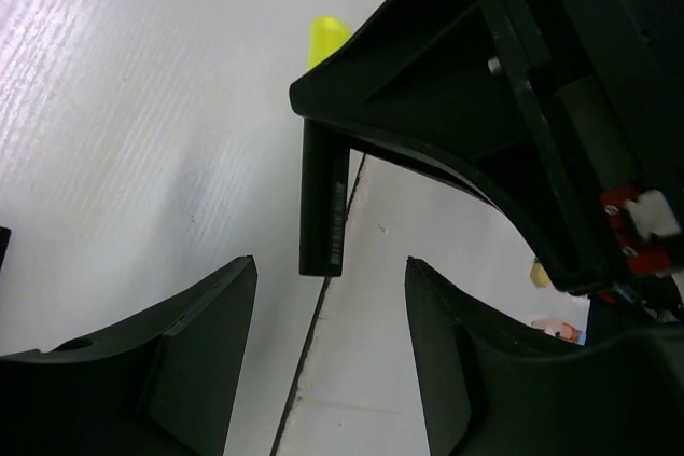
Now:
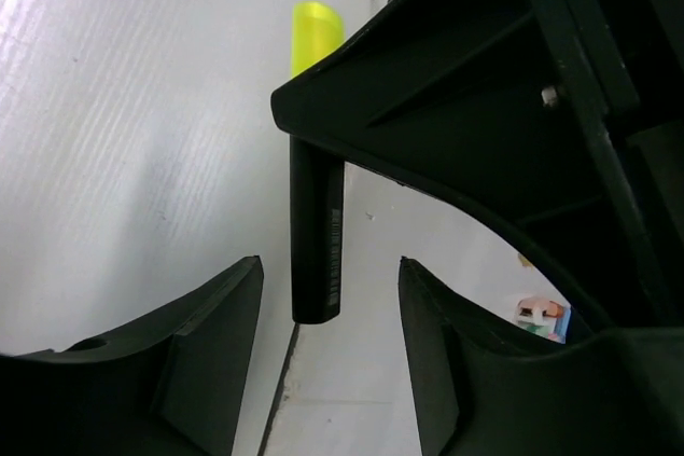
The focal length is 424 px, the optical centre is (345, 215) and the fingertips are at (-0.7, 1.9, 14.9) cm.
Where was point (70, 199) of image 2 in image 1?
[114, 200]
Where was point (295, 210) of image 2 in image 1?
[306, 188]
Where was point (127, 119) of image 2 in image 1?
[166, 131]
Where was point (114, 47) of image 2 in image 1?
[158, 69]
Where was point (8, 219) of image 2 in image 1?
[60, 215]
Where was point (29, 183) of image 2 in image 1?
[81, 184]
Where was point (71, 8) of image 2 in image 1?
[124, 35]
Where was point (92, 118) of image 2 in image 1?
[136, 129]
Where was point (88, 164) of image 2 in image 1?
[131, 169]
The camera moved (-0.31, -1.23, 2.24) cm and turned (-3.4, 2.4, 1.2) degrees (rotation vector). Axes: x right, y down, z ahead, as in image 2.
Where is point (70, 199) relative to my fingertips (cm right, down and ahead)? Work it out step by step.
Match in image 1: (114, 200)
Lens distortion: small
Corrected for the turn = (114, 200) rotated by (3.4, -2.4, -1.2) degrees = (89, 179)
Disparity in y = 179 - 199 = -20 px
Pixels from centre = 179 - 215 = -36 px
Depth = (focal length · move down - pixels from centre · move ahead) / disparity = (424 · (-1.23) - (-36) · 2.24) / (-20) = (-521.52 - (-80.64)) / (-20) = -440.88 / (-20) = 22.0 cm
Right of the camera ≈ -14.4 cm
Down from the camera ≈ -0.8 cm
From the fingertips = (right, down, depth) - fingertips = (-14.4, -0.8, 22.0) - (-0.7, 1.9, 14.9) = (-13.7, -2.7, 7.1) cm
Between the fingers? no
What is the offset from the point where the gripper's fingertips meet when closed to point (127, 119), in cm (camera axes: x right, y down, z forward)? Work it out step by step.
Match in image 1: (166, 131)
Lens distortion: small
Corrected for the turn = (166, 131) rotated by (3.4, -2.4, -1.2) degrees = (140, 107)
Disparity in x = 140 - 127 = 13 px
Pixels from centre = 140 - 345 = -205 px
Depth = (focal length · move right - pixels from centre · move ahead) / disparity = (424 · (-0.31) - (-205) · 2.24) / 13 = (-131.44 - (-459.2)) / 13 = 327.76 / 13 = 25.2 cm
Right of the camera ≈ -13.1 cm
Down from the camera ≈ -5.8 cm
From the fingertips = (right, down, depth) - fingertips = (-13.1, -5.8, 25.2) - (-0.7, 1.9, 14.9) = (-12.4, -7.7, 10.3) cm
Between the fingers? no
